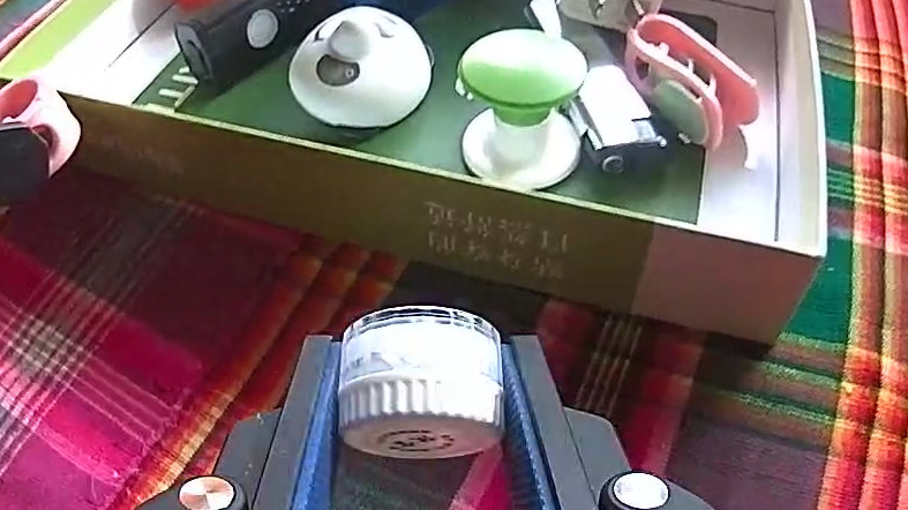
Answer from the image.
<question>Which would a vertical shutter slit moving right-to-left across the frame expose last, the white lid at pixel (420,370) or the pink clip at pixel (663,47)? Answer in JSON.</question>
<answer>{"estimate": "the white lid"}</answer>
<question>To back away from the pink clip, should the gripper move toward the left or right side of the image? Answer in JSON.</question>
<answer>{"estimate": "left"}</answer>
<question>Is it correct to say that the white lid sits farther from the camera than the pink clip? Answer in JSON.</question>
<answer>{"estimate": "no"}</answer>
